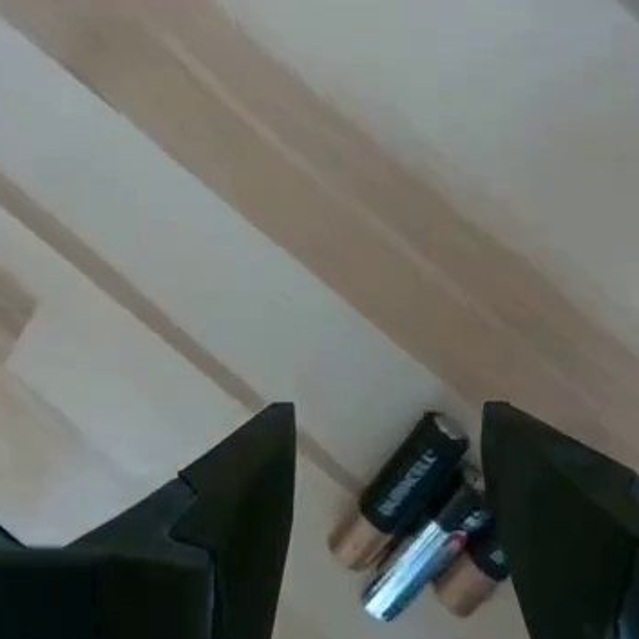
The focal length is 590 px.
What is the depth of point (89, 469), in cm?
19.4
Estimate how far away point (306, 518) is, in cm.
18.0
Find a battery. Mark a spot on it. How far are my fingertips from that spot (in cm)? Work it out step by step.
Where the fingertips would meet: pixel (386, 429), depth ≈ 10.9 cm
Battery: pixel (420, 469), depth ≈ 15.8 cm
Ahead = object depth - fingertip depth = 15.8 - 10.9 = 4.9 cm
Right of the fingertips ≈ 1.4 cm
Down from the fingertips ≈ 1.9 cm
Straight-line distance = √(ahead² + right² + down²) = √(4.9² + 1.4² + 1.9²) = 5.4 cm
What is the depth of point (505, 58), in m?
0.133
